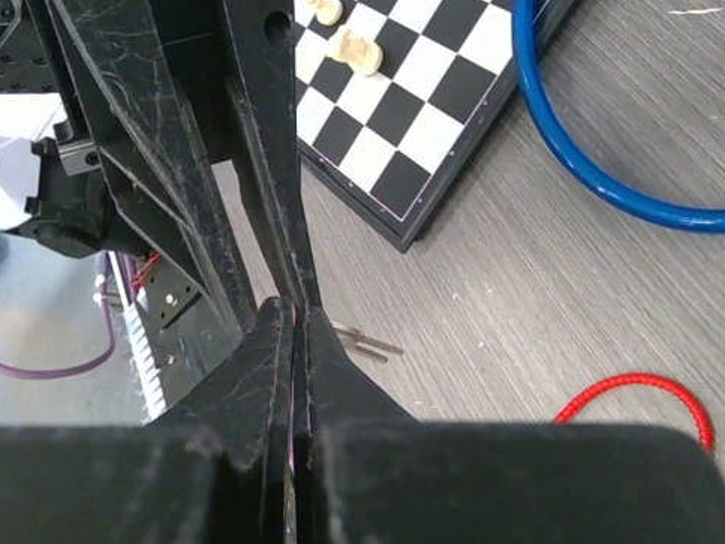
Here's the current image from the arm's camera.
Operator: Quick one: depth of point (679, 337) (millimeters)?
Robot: Maybe 333 millimeters.
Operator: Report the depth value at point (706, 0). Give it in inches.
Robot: 13.7 inches or so.
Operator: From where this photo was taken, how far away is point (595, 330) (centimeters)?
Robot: Approximately 35.9 centimeters.
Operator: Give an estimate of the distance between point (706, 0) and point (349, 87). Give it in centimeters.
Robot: approx 22.3 centimeters
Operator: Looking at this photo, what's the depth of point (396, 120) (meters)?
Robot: 0.434 meters, roughly.
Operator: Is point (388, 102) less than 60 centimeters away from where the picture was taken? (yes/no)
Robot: yes
